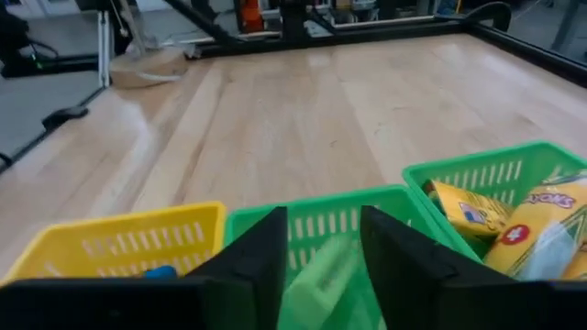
- Can you tell me how I should move the hand, sideways, vertically and forward or back, to get to the yellow bin at (115, 247)? Tell me briefly.
- About 12 cm left, 6 cm down and 6 cm forward.
- What's the range from the camera to the green bin at (498, 173)? Tell me briefly.
- 21 cm from the camera.
- In this picture, the green bin at (498, 173) is left of the gripper or right? Tell me briefly.
- Confirmed: right.
